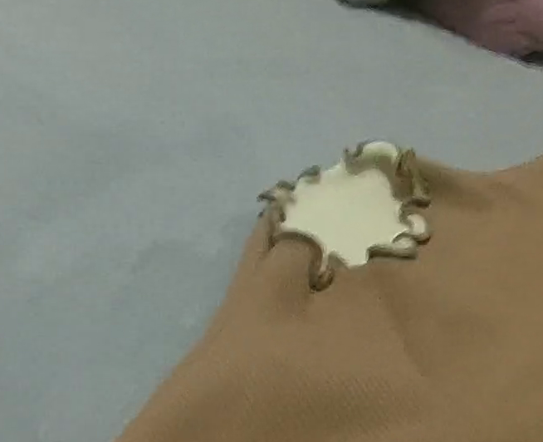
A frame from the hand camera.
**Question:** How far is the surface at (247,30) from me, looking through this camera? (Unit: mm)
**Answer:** 399 mm or so.

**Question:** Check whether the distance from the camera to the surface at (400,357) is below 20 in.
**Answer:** yes

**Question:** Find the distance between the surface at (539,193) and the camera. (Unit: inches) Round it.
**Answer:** Maybe 11 in.

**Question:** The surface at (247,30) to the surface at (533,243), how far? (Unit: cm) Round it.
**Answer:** approx 24 cm

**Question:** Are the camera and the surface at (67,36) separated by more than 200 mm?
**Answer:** yes

